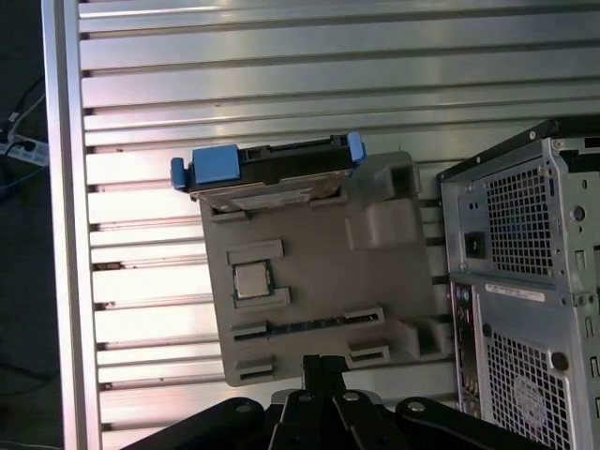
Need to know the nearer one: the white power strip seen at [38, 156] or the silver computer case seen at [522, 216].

The silver computer case.

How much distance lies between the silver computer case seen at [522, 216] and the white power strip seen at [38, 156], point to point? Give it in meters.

1.381 metres.

